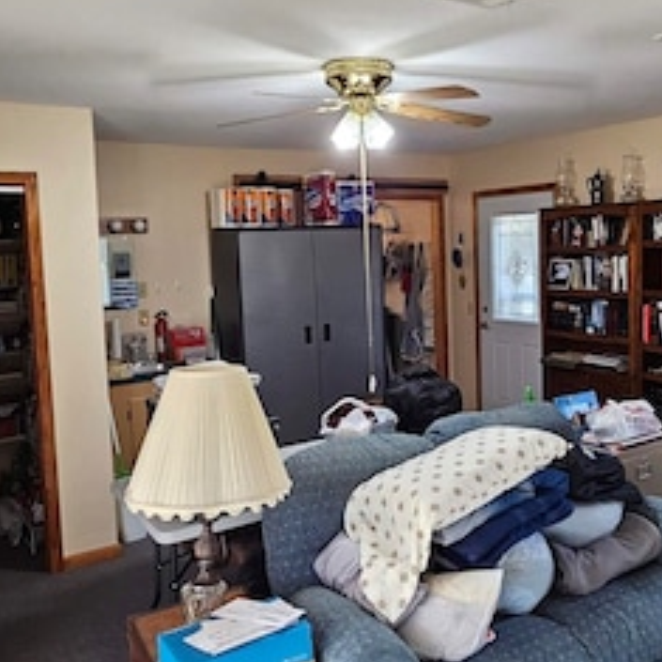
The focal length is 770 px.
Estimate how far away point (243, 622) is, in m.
2.027
